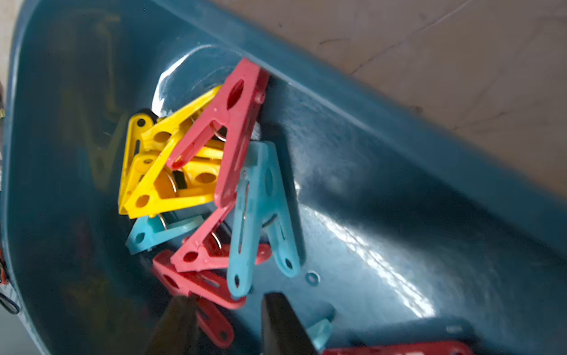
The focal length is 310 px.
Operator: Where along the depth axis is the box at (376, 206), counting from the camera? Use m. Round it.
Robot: Roughly 0.12 meters
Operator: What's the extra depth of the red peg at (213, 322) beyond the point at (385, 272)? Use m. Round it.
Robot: Roughly 0.03 meters
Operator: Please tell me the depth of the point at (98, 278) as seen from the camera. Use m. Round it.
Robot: Roughly 0.16 meters
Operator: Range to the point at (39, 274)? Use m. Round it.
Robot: Roughly 0.14 meters
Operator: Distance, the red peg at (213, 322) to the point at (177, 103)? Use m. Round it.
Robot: Roughly 0.11 meters
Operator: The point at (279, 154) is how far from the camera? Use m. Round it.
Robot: Roughly 0.13 meters
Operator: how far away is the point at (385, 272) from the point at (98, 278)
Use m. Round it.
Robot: Roughly 0.14 meters
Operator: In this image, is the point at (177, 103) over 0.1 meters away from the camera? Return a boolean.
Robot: True
